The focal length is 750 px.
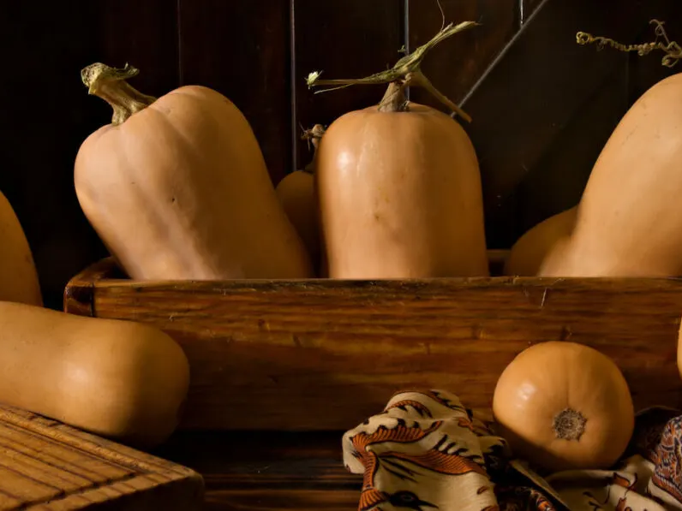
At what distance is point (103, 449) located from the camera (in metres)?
0.47

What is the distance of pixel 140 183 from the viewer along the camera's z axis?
631mm

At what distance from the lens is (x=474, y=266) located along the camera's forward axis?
0.67 m

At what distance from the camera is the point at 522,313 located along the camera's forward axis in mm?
590

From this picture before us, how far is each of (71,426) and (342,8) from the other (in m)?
0.59

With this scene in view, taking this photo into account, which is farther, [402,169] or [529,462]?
[402,169]

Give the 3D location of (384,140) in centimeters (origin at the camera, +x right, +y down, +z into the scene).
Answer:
(4, -10, 62)

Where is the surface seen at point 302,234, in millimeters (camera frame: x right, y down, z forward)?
(-39, -22, 762)

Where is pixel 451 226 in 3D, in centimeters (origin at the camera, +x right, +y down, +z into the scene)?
(9, -2, 64)

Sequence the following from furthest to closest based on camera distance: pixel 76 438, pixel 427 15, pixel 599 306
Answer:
pixel 427 15, pixel 599 306, pixel 76 438

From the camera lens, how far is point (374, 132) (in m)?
0.63

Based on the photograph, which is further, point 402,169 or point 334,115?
point 334,115

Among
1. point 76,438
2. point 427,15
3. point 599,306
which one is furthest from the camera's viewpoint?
point 427,15

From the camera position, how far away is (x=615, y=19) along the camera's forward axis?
87 centimetres

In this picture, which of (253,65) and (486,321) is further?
(253,65)

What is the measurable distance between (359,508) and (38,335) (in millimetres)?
295

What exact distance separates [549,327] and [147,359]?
12.2 inches

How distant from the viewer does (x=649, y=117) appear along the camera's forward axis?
62cm

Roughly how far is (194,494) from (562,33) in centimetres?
69

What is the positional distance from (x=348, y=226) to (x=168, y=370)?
199mm

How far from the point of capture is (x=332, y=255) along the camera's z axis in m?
0.67

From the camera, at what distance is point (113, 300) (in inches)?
23.7

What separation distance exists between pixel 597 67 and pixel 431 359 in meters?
0.48
